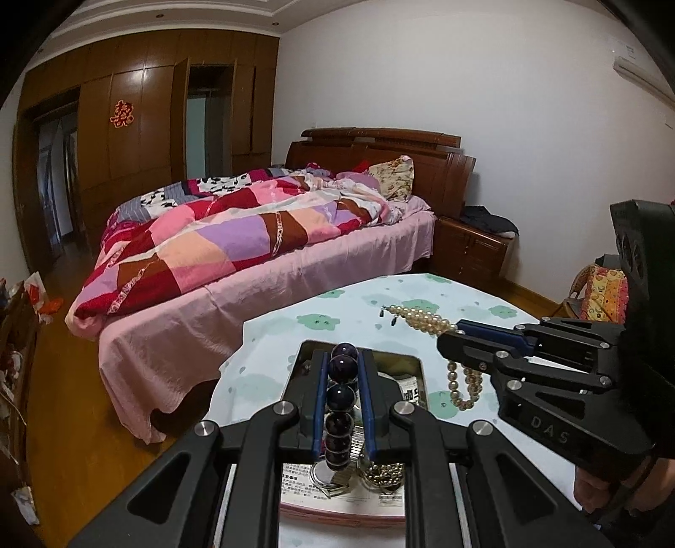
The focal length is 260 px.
| point [489, 248] compared to the open jewelry tin, nearer | open jewelry tin |
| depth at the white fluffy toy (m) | not in view |
